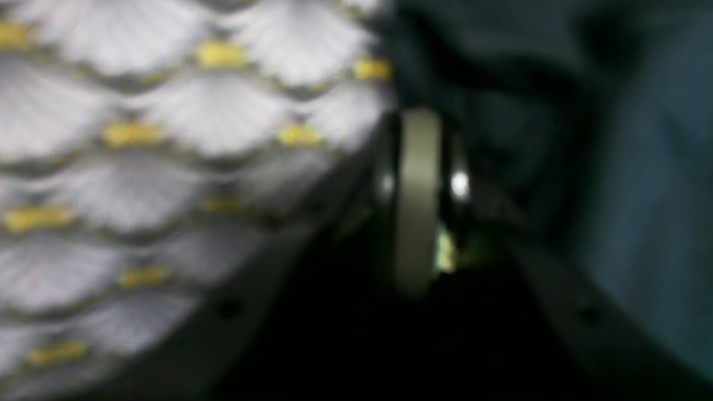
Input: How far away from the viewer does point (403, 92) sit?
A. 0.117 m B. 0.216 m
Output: A. 0.117 m
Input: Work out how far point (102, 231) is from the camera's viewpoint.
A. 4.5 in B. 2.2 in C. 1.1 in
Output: A. 4.5 in
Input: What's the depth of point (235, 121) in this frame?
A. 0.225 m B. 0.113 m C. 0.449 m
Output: B. 0.113 m
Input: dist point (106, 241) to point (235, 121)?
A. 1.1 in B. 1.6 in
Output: B. 1.6 in
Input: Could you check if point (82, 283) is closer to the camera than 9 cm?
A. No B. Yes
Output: A. No
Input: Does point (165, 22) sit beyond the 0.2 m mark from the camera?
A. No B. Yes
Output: A. No
